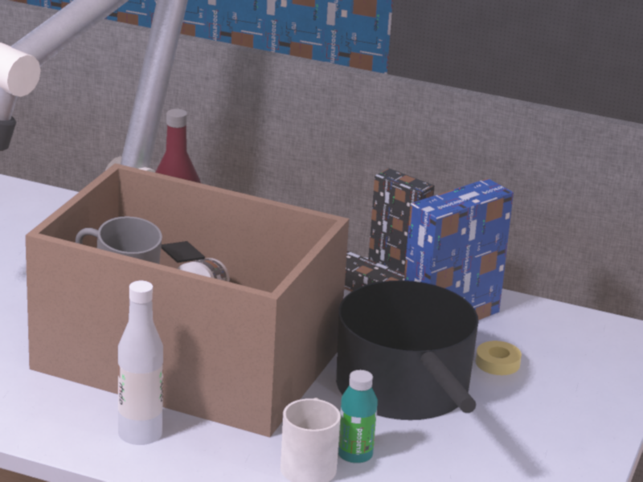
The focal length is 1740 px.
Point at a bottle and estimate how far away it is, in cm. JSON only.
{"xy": [140, 371], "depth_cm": 230.3}
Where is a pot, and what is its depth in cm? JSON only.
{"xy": [411, 328], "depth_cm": 259.7}
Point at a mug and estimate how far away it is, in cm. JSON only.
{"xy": [309, 441], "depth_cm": 226.4}
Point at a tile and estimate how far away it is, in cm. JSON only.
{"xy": [182, 251], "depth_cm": 253.8}
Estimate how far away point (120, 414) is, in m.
2.353
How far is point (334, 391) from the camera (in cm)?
250.1
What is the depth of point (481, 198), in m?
2.599
